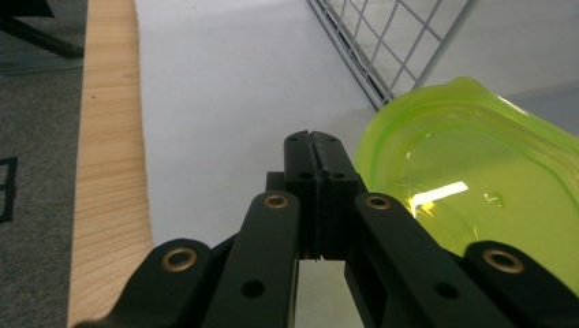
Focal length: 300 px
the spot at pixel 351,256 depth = 8cm
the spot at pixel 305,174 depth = 9cm
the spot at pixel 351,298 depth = 13cm
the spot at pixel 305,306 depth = 13cm
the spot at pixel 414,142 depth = 14cm
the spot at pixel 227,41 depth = 22cm
